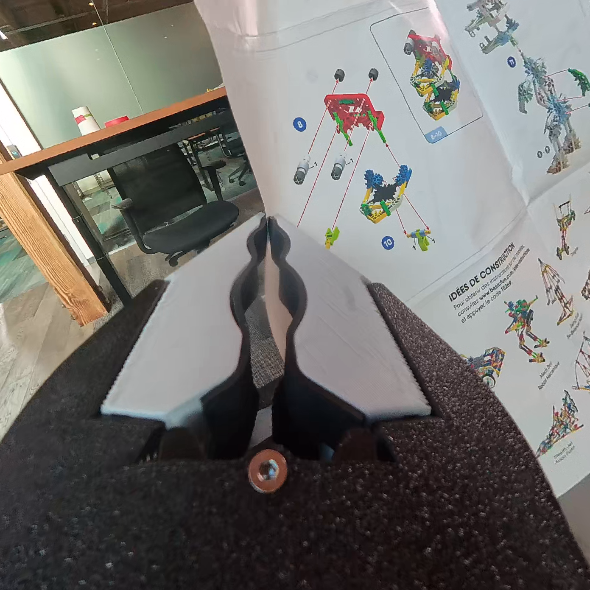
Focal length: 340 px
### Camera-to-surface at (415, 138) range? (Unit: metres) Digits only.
0.167

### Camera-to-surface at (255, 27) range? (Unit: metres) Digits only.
0.130

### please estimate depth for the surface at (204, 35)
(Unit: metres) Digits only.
2.912

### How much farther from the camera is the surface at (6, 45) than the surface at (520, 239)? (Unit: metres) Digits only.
2.204

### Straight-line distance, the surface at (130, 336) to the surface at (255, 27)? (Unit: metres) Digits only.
0.134

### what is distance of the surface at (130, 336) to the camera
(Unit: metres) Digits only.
0.079

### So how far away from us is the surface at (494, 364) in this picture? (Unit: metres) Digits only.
0.191

